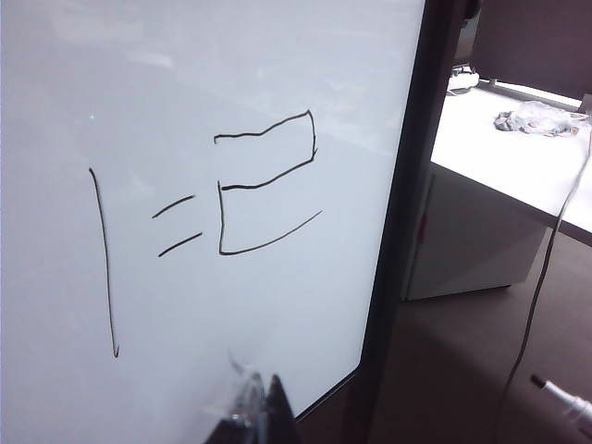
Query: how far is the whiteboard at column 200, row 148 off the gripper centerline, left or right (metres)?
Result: Left 0.052 metres.
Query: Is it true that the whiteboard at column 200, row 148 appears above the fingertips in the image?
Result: Yes.
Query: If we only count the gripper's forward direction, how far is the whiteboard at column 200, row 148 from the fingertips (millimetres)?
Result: 167 millimetres.
